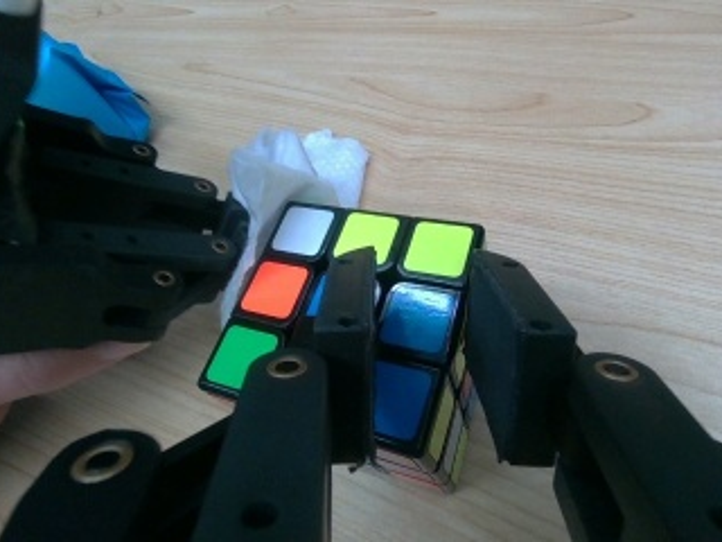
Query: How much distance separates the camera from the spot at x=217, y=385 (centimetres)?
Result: ~9.6 cm.
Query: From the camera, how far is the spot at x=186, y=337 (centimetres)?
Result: ~19.3 cm.
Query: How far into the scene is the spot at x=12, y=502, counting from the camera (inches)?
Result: ~6.9 in.
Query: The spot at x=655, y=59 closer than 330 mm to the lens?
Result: Yes.
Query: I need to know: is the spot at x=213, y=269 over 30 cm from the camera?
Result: No.
